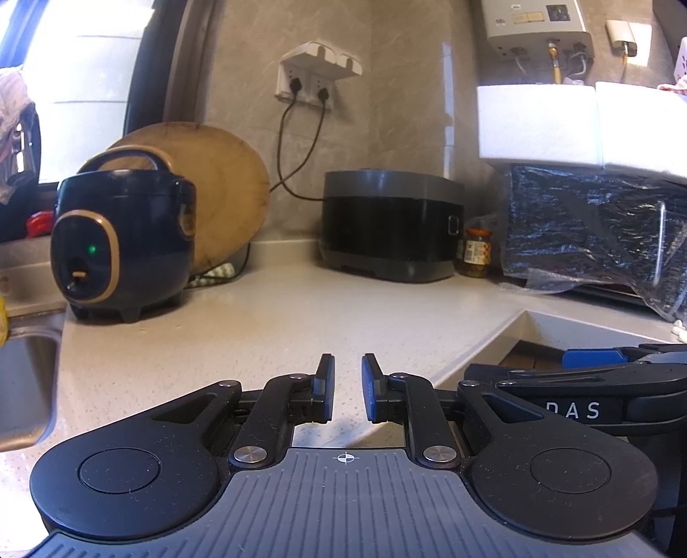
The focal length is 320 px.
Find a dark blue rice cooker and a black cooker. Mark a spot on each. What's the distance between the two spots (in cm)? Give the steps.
Dark blue rice cooker: at (125, 241), depth: about 28.9 cm
Black cooker: at (391, 223), depth: about 61.8 cm
Difference in the image plane: about 33.7 cm
Depth difference = 61.8 - 28.9 = 32.9 cm
Total distance = sqrt(difference in the image plane^2 + depth difference^2) = sqrt(33.7^2 + 32.9^2) = 47.1 cm
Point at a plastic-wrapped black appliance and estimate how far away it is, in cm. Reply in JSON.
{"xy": [601, 232], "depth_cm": 45.8}
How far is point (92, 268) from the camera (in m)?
0.270
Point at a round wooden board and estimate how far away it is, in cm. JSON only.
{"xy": [223, 189], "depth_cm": 57.3}
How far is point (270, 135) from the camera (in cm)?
73.2
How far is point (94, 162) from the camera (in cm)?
33.0
